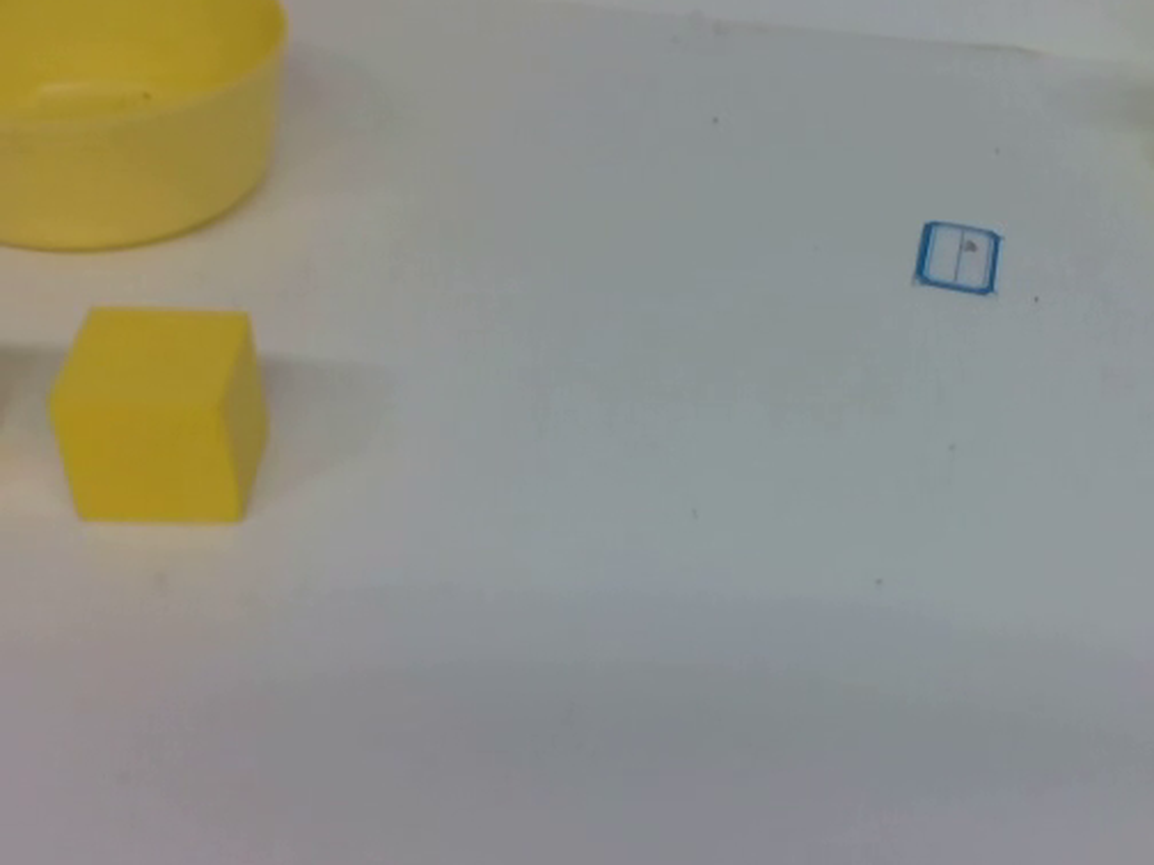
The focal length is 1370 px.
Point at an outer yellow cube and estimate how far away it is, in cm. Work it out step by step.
Location: (159, 413)
Opposite edges: (51, 415), (266, 415)
Size in the image = 266 - 51 = 215 px
Physical size ≈ 5.1 cm
Depth = focal length × physical size / size in the image = 1370 × 5.1 / 215 = 32.5 cm
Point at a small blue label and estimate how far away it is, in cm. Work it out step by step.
Location: (960, 259)
Opposite edges: (918, 250), (997, 264)
Size in the image = √((997 - 918)² + (264 - 250)²) = 80 px
Physical size ≈ 2.6 cm
Depth = focal length × physical size / size in the image = 1370 × 2.6 / 80 = 44.5 cm
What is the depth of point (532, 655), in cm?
31.1
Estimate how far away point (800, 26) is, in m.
0.569
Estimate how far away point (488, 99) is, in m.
0.499
